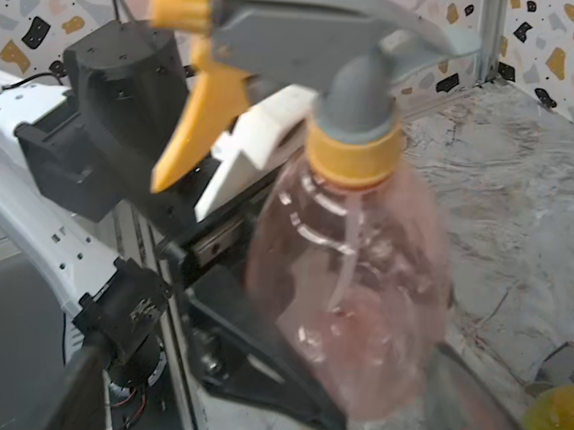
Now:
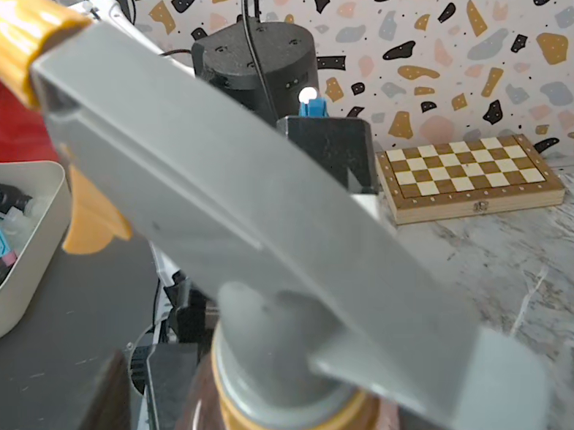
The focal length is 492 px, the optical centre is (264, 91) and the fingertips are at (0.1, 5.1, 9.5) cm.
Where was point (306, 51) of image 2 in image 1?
[168, 41]
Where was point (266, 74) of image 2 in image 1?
[138, 62]
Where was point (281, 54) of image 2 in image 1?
[147, 44]
